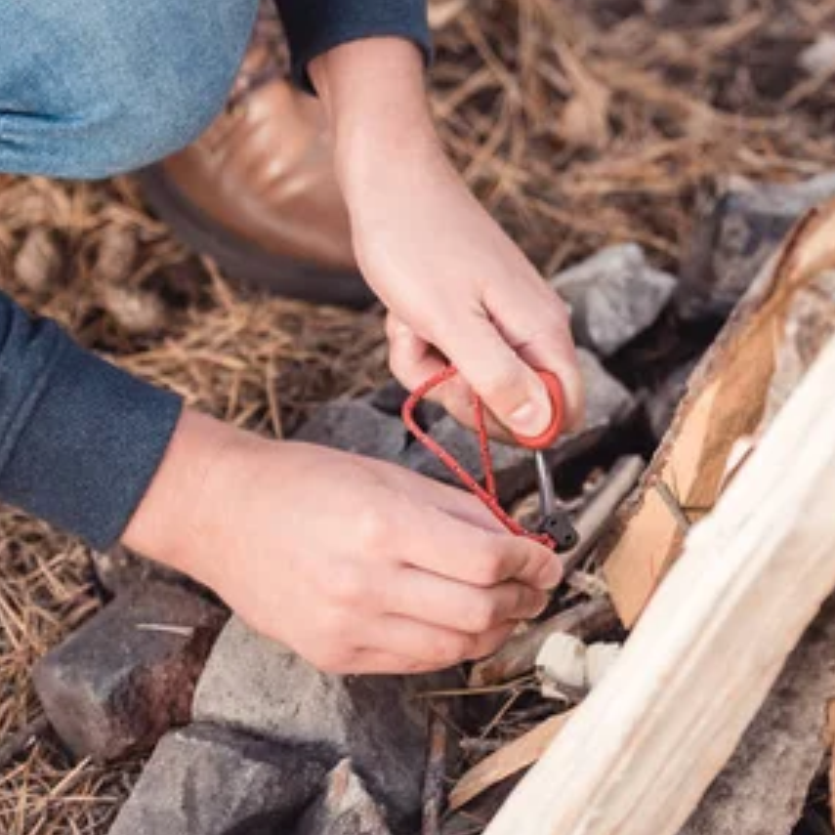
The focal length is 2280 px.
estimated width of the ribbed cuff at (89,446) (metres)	0.06
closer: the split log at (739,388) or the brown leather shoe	split log
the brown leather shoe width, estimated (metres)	0.11
